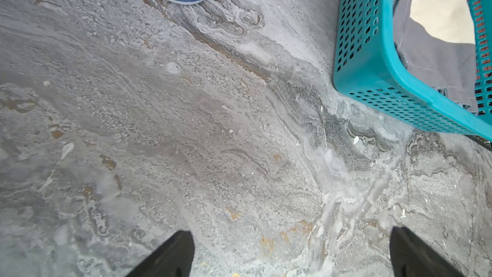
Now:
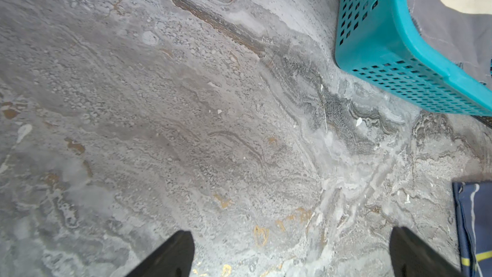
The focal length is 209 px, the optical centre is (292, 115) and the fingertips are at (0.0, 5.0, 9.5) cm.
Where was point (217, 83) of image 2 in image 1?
[229, 106]
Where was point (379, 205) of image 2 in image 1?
[376, 218]
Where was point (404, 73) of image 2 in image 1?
[395, 97]
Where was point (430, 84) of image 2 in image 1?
[419, 107]
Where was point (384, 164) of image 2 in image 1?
[380, 180]
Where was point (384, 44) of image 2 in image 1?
[376, 73]
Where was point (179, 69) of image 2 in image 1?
[197, 94]
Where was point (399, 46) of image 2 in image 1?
[388, 76]
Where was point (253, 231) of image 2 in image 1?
[260, 242]
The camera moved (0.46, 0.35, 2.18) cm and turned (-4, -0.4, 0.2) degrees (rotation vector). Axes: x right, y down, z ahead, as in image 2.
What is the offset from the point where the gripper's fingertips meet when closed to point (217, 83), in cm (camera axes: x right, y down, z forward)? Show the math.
Same point in image 1: (229, 106)
Lens distortion: small
With the camera's turn undone = (229, 106) rotated by (4, 0.4, -0.2) degrees = (230, 92)
Parallax in x = 230 − 217 = 13 px
Pixels from centre = 230 − 292 = -62 px
Depth = (focal length × move right − pixels from centre × move ahead) ÷ parallax = (209 × 0.46 − (-62) × 2.18) ÷ 13 = (96.14 − (-135.16)) ÷ 13 = 231.3 ÷ 13 = 17.8 cm
Right of the camera ≈ -6.5 cm
Down from the camera ≈ -2.6 cm
From the fingertips = (right, down, depth) − fingertips = (-6.5, -2.6, 17.8) − (0.0, 5.0, 9.5) = (-6.5, -7.6, 8.3) cm
Between the fingers? no
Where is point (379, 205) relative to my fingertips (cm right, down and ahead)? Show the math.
Same point in image 1: (376, 218)
Lens distortion: small
With the camera's turn undone = (376, 218) rotated by (4, 0.4, -0.2) degrees = (375, 200)
Parallax in y = 200 − 205 = -5 px, too small to triangulate
Estimated depth ≈ 24.0 cm
Right of the camera ≈ 10.0 cm
Down from the camera ≈ 9.6 cm
From the fingertips = (right, down, depth) − fingertips = (10.0, 9.6, 24.0) − (0.0, 5.0, 9.5) = (10.0, 4.6, 14.5) cm
Between the fingers? no
